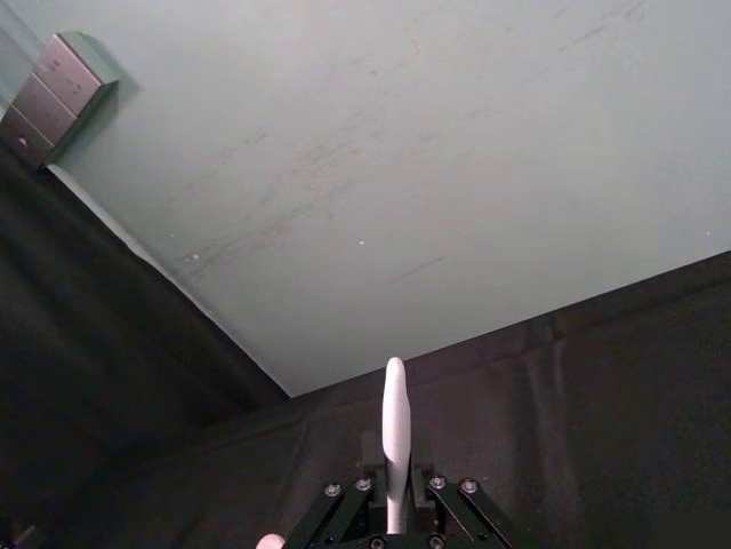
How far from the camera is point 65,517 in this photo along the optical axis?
767mm

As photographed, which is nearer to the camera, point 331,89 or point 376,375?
point 376,375

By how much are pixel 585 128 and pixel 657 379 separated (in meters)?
0.422

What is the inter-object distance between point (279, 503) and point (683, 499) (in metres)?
0.343

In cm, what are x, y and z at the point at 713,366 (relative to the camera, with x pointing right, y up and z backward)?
(21.9, -5.7, -28.1)

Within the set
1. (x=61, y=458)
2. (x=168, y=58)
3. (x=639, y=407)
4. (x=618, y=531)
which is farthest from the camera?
(x=61, y=458)

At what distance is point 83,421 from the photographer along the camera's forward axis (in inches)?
33.69

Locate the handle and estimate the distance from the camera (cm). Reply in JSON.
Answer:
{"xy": [396, 439], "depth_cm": 14.7}

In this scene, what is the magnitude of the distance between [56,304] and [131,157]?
315mm

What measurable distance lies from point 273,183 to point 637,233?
1.908 ft

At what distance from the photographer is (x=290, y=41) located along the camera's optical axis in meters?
0.631

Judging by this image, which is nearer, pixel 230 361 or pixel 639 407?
pixel 639 407

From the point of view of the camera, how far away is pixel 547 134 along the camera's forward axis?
62.0 centimetres

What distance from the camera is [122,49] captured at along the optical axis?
0.694 metres

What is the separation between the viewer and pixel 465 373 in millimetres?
419

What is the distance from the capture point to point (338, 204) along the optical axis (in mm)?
760

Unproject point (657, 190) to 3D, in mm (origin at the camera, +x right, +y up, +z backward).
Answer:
(413, 120, -630)

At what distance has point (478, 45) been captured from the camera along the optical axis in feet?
1.900
